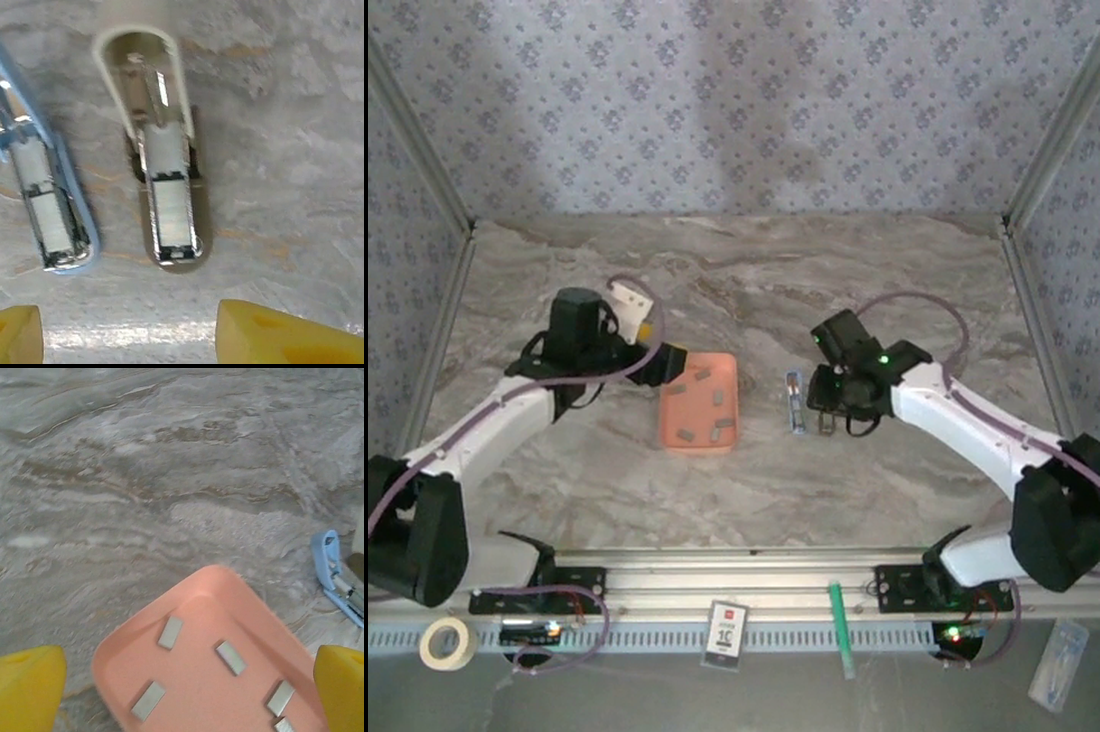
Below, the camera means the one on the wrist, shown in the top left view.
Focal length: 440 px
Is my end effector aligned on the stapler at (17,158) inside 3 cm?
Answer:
No
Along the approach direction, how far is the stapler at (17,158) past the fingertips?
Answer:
8.9 cm
